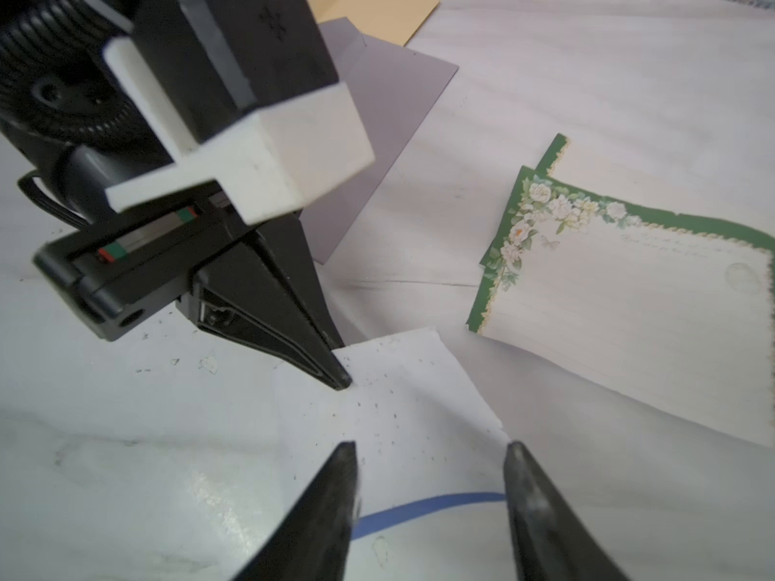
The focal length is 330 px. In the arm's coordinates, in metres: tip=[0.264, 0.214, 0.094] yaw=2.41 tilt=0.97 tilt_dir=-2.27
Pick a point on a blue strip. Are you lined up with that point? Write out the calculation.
Blue strip: at (377, 521)
Going straight down, the gripper lands at: (438, 467)
Gap right in the image ≈ -0.030 m
Gap up in the image ≈ -0.022 m
Image right, in the arm's axes = (cos(yaw), sin(yaw)) = (cos(2.41), sin(2.41)) = (-0.744, 0.668)
Image up, in the arm's axes = (-sin(yaw), cos(yaw)) = (-0.668, -0.744)
Move = gap right × image right + gap up × image up = -0.030 × (-0.744, 0.668) + (-0.022) × (-0.668, -0.744) = (0.037, -0.004) m
New position = tip + move = (0.264, 0.214) + (0.037, -0.004) = (0.301, 0.210) m
Distance to move = √(0.037² + (-0.004)²) = 0.037 m
Lined up (within 0.02 m)? 0.037 ≥ 0.02, so no
